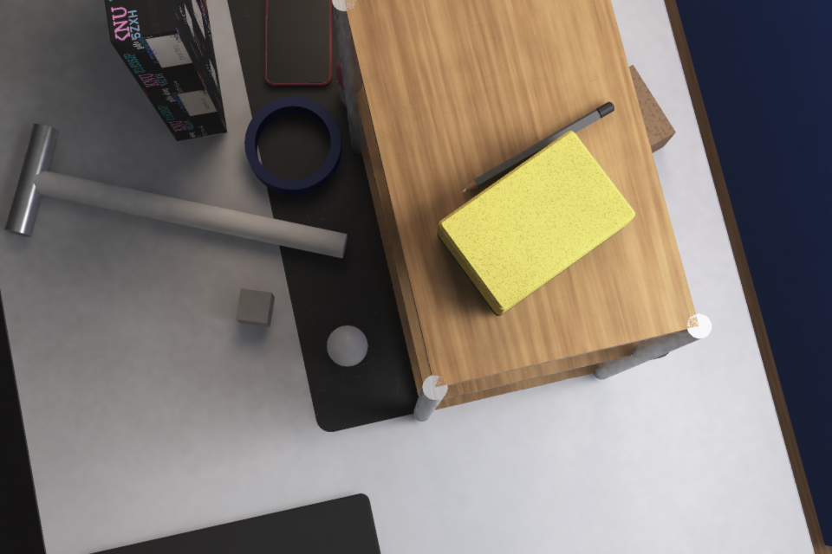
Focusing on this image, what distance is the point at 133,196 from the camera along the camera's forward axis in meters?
1.165

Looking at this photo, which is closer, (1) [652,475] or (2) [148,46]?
(2) [148,46]

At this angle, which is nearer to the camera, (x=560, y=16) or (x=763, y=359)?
(x=560, y=16)

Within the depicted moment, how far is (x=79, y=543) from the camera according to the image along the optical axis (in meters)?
1.137

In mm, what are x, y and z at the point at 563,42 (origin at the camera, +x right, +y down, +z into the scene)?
(103, -164, 826)

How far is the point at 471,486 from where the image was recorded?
115.2 centimetres

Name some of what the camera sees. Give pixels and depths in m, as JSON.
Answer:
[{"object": "pencil", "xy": [539, 146], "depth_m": 0.807}]

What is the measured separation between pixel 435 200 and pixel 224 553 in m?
0.490

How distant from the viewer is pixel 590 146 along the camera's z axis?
2.673ft

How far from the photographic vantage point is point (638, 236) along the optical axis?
2.642 feet

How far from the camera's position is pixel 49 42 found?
121.6 centimetres

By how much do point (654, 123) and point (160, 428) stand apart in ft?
1.862

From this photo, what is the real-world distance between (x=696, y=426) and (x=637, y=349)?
245 millimetres

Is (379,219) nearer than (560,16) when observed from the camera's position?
No

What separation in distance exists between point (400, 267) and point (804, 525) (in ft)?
1.618

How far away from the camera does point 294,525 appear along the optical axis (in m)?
1.132

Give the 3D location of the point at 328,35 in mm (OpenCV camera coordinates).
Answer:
(-90, -248, 1213)

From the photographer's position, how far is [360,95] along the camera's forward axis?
39.70 inches
